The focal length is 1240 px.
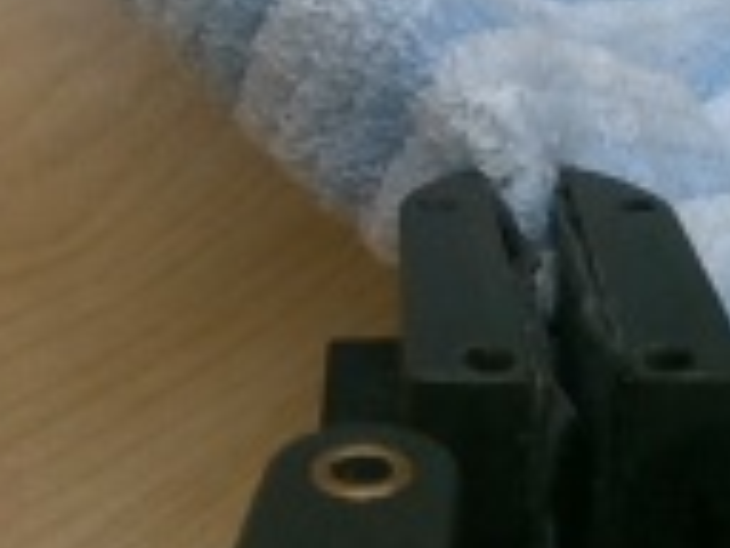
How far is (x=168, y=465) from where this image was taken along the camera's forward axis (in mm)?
189

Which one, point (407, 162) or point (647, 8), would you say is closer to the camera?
point (407, 162)

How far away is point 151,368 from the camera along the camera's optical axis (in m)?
0.198

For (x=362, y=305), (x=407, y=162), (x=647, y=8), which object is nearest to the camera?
(x=407, y=162)

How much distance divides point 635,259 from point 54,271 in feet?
0.440

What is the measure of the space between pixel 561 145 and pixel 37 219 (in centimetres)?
11.4

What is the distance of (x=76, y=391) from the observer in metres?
0.194

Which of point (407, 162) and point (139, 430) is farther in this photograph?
point (139, 430)

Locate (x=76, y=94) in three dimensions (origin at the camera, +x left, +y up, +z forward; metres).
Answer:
(0.053, 0.033, 0.229)

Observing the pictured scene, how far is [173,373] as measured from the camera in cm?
19.8

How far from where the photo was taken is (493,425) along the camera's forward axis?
0.080 meters

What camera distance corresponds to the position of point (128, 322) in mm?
203

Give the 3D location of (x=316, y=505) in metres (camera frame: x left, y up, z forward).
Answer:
(0.003, -0.013, 0.069)

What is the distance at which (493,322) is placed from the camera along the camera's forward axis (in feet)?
0.282

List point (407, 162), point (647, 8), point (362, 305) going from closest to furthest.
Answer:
point (407, 162)
point (647, 8)
point (362, 305)

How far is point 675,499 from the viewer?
80 mm

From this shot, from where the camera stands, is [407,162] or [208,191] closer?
[407,162]

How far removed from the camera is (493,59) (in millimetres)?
126

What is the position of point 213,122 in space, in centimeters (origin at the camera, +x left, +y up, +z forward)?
(2.8, 2.8, 23.0)

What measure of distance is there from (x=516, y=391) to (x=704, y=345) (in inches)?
0.52

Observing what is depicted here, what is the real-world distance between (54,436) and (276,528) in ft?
0.426

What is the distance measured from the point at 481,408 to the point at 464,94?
5.0 centimetres
